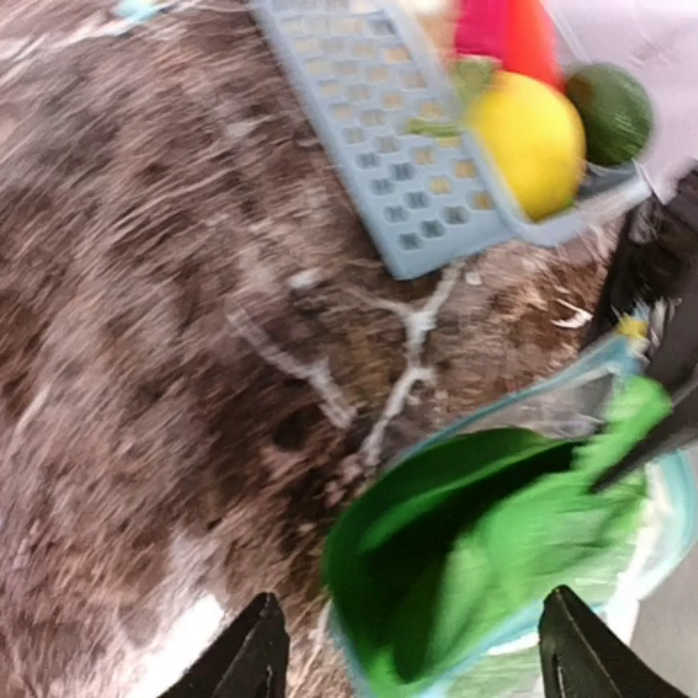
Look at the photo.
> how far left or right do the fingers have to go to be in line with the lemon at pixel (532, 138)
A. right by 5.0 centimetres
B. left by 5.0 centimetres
A
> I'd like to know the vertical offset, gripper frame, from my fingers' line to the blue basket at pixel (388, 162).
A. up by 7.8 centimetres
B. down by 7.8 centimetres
A
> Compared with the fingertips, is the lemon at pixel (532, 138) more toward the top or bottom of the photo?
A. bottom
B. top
B
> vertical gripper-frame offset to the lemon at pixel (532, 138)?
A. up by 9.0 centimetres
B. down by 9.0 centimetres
A
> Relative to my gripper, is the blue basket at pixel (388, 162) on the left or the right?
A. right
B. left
B
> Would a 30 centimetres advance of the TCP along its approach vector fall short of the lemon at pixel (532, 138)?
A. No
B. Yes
A
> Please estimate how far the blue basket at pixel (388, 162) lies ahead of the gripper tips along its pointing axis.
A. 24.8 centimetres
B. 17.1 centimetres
B
